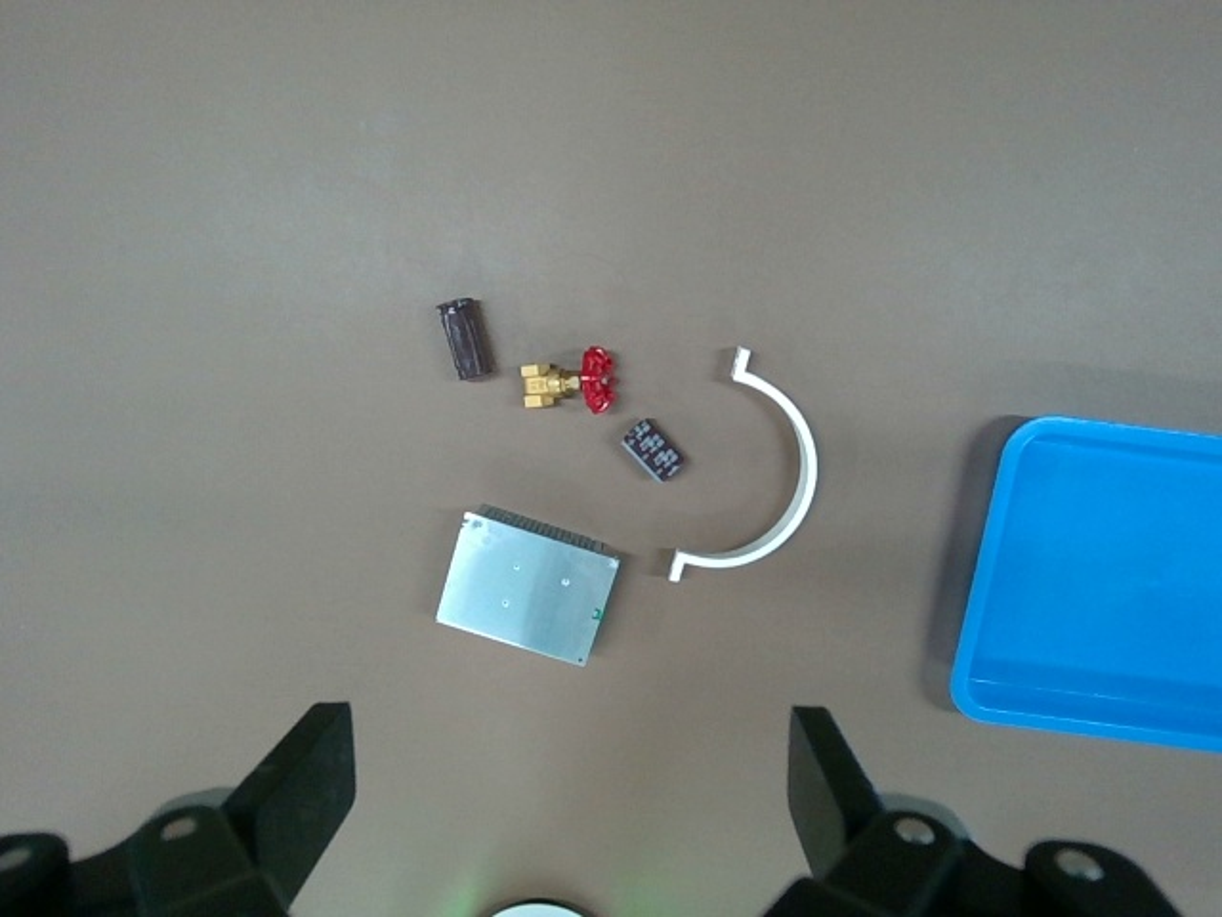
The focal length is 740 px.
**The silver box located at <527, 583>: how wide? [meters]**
0.13 meters, roughly.

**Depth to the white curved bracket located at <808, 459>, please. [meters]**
The white curved bracket located at <808, 459> sits about 0.59 meters away.

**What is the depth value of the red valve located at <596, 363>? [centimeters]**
It's about 57 centimeters away.

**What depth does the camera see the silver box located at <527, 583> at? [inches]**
24 inches.

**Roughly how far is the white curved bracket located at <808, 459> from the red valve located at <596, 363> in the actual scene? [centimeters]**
About 19 centimeters apart.

